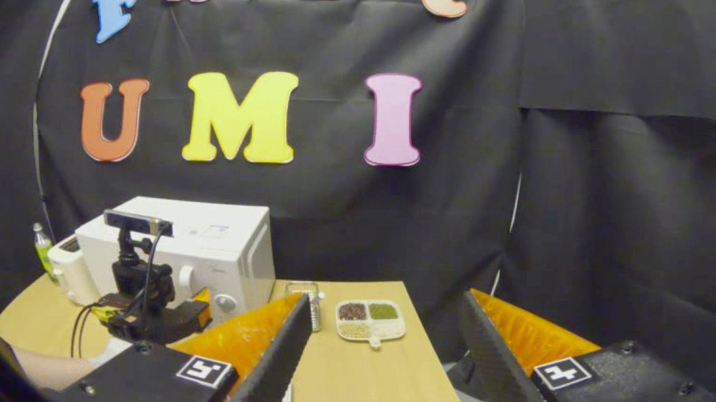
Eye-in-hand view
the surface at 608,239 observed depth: 576 mm
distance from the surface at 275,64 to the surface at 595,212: 1048 mm
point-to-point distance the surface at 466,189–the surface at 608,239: 495 mm
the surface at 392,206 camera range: 941 mm
